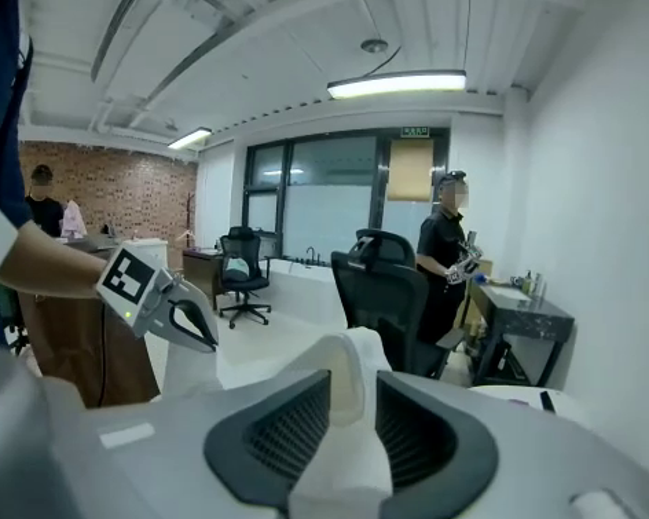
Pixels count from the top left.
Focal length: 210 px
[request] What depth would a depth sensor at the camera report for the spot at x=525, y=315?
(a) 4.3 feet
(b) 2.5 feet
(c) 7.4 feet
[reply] (b)
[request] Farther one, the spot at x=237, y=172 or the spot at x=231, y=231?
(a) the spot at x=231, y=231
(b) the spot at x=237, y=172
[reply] (b)
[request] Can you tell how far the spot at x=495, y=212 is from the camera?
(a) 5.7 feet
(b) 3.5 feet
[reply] (a)
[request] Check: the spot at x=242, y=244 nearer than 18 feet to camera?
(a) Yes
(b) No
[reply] (a)
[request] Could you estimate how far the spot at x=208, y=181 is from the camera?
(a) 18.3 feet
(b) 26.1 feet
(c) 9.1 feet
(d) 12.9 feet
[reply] (d)
